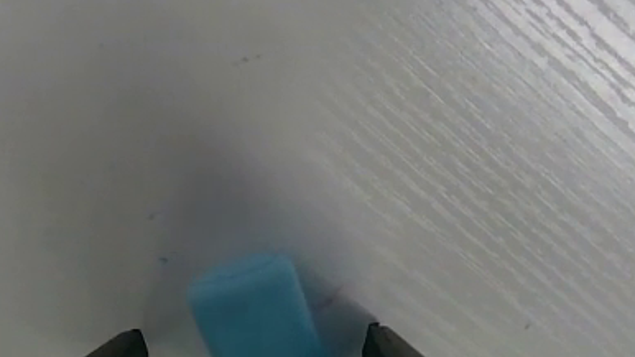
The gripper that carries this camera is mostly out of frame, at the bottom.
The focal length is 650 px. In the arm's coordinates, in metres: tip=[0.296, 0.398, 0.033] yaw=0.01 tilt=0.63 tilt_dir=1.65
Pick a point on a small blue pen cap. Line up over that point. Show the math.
Small blue pen cap: pixel (250, 311)
Spot straight below the gripper: (255, 342)
Gap right in the picture ~ 0.000 m
Gap up in the picture ~ 0.010 m
Picture right, in the arm's axes = (cos(yaw), sin(yaw)) = (cos(0.01), sin(0.01)) = (1.000, 0.010)
Picture up, in the arm's axes = (-sin(yaw), cos(yaw)) = (-0.010, 1.000)
Move = gap right * picture right + gap up * picture up = 0.000 * (1.000, 0.010) + 0.010 * (-0.010, 1.000) = (0.000, 0.010) m
Goal = tip + move = (0.296, 0.398) + (0.000, 0.010) = (0.296, 0.408) m
Distance to move = sqrt(0.000**2 + 0.010**2) = 0.010 m
Lined up before moving (within 0.02 m)? 0.010 < 0.02, so yes
